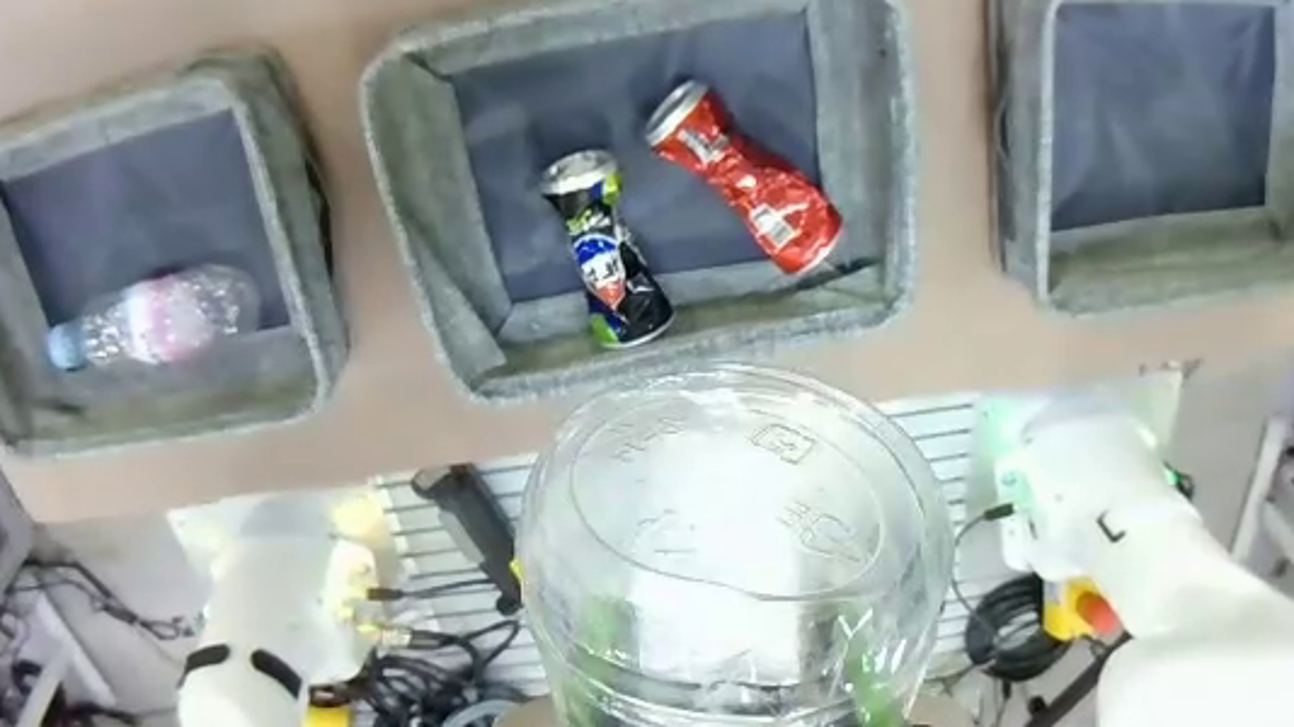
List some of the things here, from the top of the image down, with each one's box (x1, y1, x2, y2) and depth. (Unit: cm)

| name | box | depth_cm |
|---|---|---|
| red crushed can | [645, 80, 841, 276] | 50.2 |
| black crushed can | [540, 150, 674, 349] | 51.8 |
| clear plastic bottle | [46, 264, 259, 371] | 49.6 |

